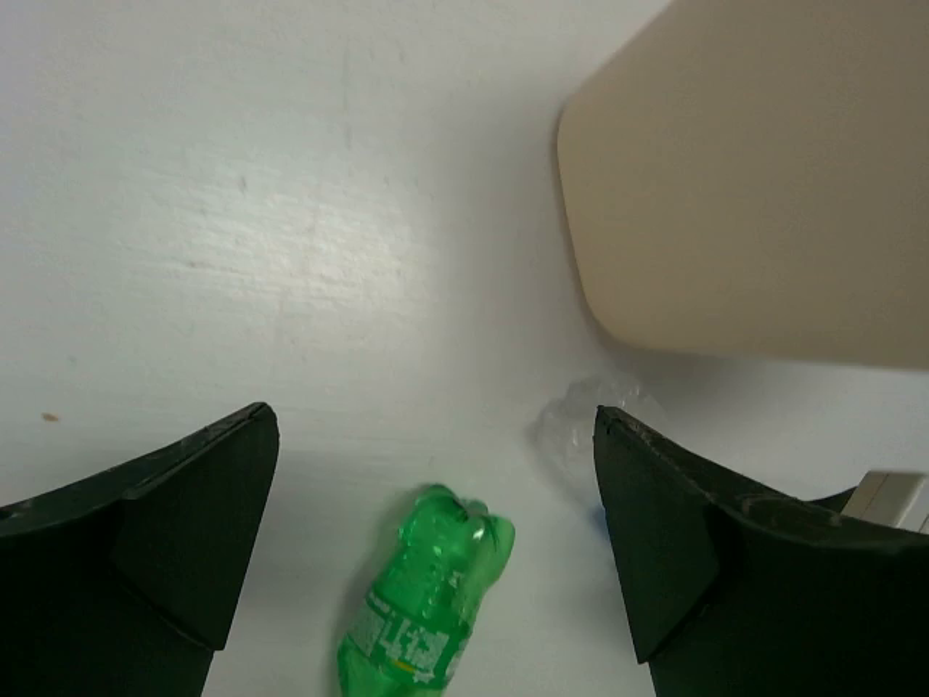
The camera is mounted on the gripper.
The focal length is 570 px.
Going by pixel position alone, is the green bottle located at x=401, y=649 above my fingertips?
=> No.
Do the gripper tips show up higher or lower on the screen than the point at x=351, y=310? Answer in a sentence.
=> The gripper tips are lower in the photo.
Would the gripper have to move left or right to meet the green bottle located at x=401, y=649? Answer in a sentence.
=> From the hand's current position, the green bottle located at x=401, y=649 is to the left.
